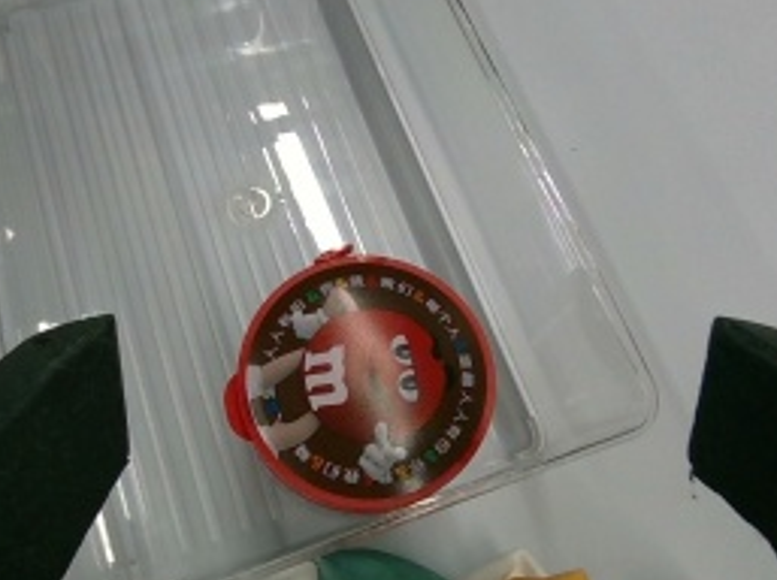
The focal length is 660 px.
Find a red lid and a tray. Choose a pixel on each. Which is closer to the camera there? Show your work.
Red lid: at (361, 388), depth ≈ 15.8 cm
Tray: at (237, 113), depth ≈ 27.4 cm
Depths: 15.8 < 27.4
Answer: red lid
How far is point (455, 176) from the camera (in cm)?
27.3
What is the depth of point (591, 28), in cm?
30.8
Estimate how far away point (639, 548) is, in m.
0.228
